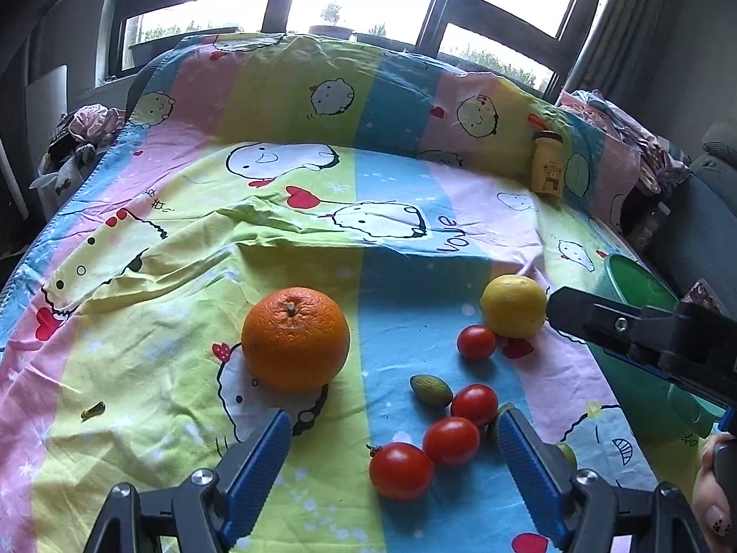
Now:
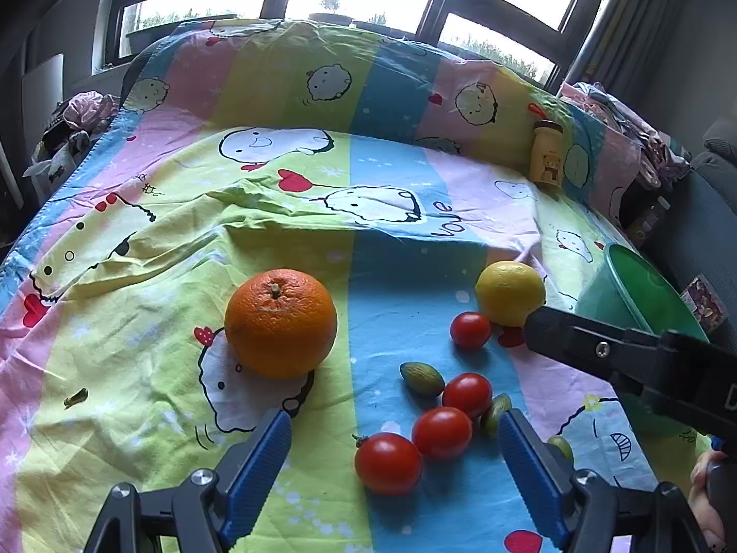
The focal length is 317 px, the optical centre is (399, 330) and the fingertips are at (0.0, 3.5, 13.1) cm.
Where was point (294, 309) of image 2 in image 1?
[310, 327]
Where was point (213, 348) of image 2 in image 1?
[230, 364]
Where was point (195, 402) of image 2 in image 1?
[214, 415]
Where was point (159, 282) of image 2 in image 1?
[174, 298]
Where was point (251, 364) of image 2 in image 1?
[267, 379]
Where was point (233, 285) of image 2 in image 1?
[247, 302]
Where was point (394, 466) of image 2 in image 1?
[405, 473]
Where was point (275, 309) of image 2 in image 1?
[291, 327]
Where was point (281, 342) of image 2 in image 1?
[296, 358]
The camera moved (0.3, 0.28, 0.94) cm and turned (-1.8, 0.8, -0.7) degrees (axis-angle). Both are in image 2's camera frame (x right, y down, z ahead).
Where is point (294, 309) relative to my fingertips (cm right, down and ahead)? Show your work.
In image 1: (310, 327)
Lens distortion: too large to triangulate
Estimated depth: about 15.2 cm
Right of the camera: about -5.2 cm
Down from the camera: about -1.0 cm
Offset = (right, down, depth) - fingertips = (-5.2, -1.0, 15.2) - (0.0, 3.5, 13.1) = (-5.2, -4.5, 2.1) cm
Between the fingers? no
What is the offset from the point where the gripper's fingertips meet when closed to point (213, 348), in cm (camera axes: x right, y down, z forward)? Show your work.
In image 1: (230, 364)
Lens distortion: too large to triangulate
Estimated depth: about 15.4 cm
Right of the camera: about -10.3 cm
Down from the camera: about 1.0 cm
Offset = (right, down, depth) - fingertips = (-10.3, 1.0, 15.4) - (0.0, 3.5, 13.1) = (-10.3, -2.5, 2.3) cm
Between the fingers? no
